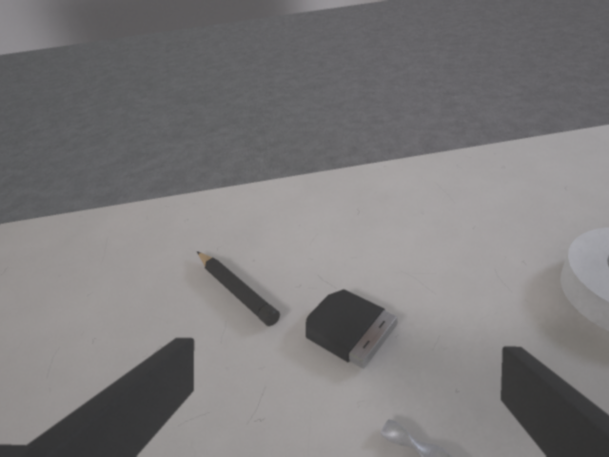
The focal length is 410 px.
Operator: Which is nearer to us in this shot, the surface at (334, 104) or the surface at (16, 193)?
Robot: The surface at (16, 193)
Operator: Which is nearer to us in this shot, the surface at (546, 215) or the surface at (491, 84)?
Robot: The surface at (546, 215)
Operator: Which is nearer to us in this shot, the surface at (398, 139) or the plug located at (349, 327)?
Robot: The plug located at (349, 327)
Operator: Which is nearer to us in this shot, the surface at (359, 249) or the surface at (409, 149)?
Robot: The surface at (359, 249)
Operator: how far is it the surface at (359, 249) to the pencil located at (241, 290)
Robot: ~0.09 metres
Operator: Tell me how far into the scene the pencil located at (241, 290) sits, measured from the camera.
Robot: ~0.26 metres
